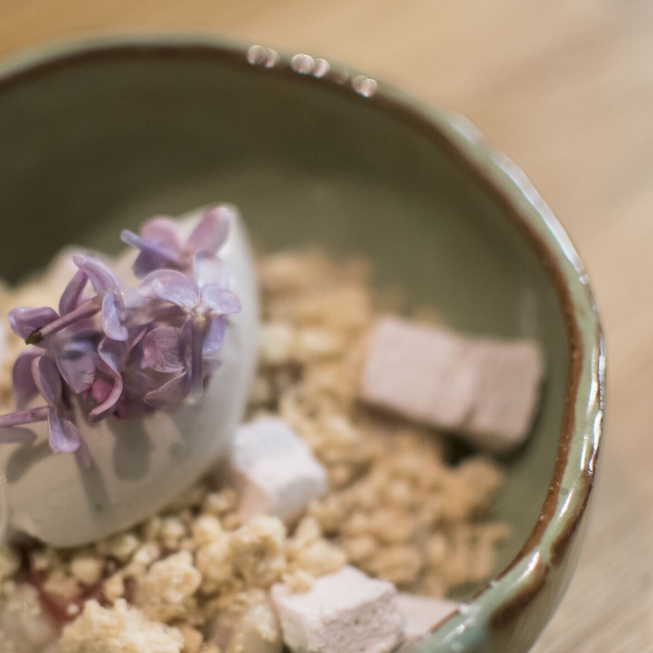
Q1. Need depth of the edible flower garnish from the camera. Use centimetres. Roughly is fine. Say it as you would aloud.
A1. Nineteen centimetres

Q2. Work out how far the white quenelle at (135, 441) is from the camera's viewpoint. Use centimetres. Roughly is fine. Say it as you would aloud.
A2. Twenty centimetres

